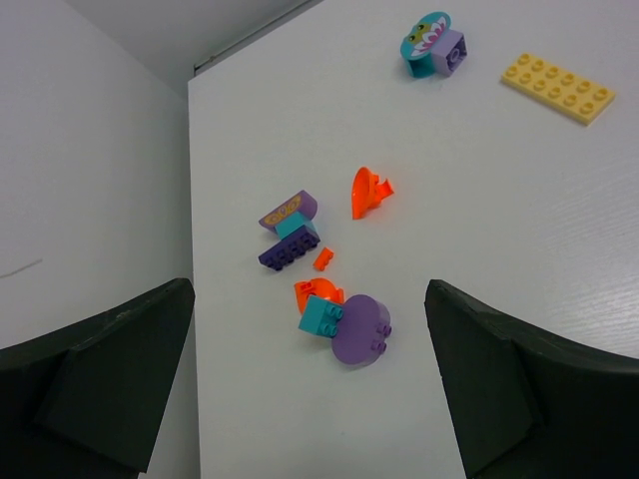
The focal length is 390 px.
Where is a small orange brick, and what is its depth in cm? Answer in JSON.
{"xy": [323, 259], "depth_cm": 42.0}
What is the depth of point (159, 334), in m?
0.122
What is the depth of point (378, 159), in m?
0.434
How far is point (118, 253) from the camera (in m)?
0.506
